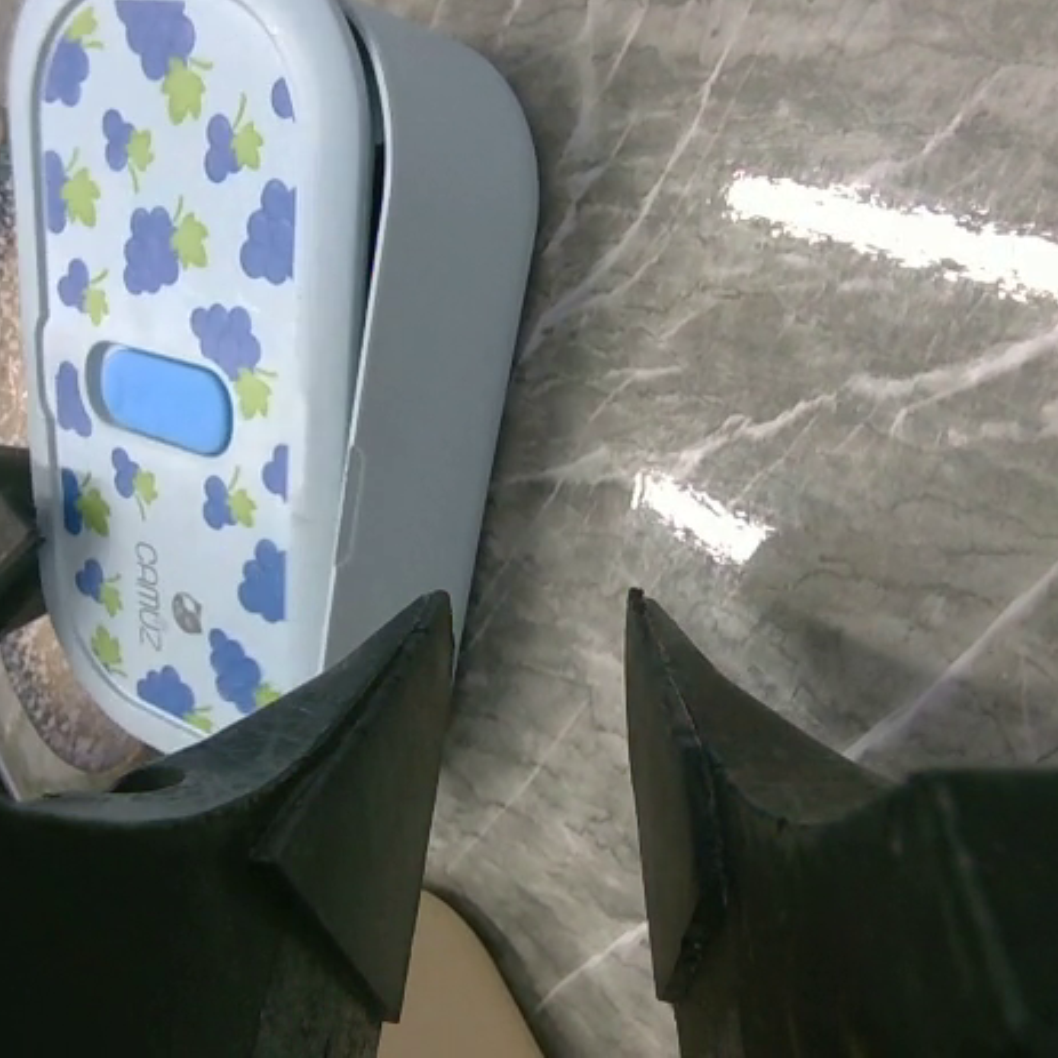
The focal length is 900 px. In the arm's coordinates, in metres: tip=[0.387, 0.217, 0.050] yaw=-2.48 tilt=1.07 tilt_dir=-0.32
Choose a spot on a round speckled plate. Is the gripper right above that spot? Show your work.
Round speckled plate: at (62, 714)
Spot straight below the gripper: (675, 592)
Gap right in the image ≈ -0.327 m
Gap up in the image ≈ -0.089 m
Image right, in the arm's axes = (cos(yaw), sin(yaw)) = (cos(-2.48), sin(-2.48)) = (-0.789, -0.614)
Image up, in the arm's axes = (-sin(yaw), cos(yaw)) = (0.614, -0.789)
Move = gap right * image right + gap up * image up = -0.327 * (-0.789, -0.614) + (-0.089) * (0.614, -0.789) = (0.203, 0.271) m
New position = tip + move = (0.387, 0.217) + (0.203, 0.271) = (0.590, 0.488) m
Distance to move = sqrt(0.203^2 + 0.271^2) = 0.339 m
Lined up (within 0.02 m)? 0.339 >= 0.02, so no
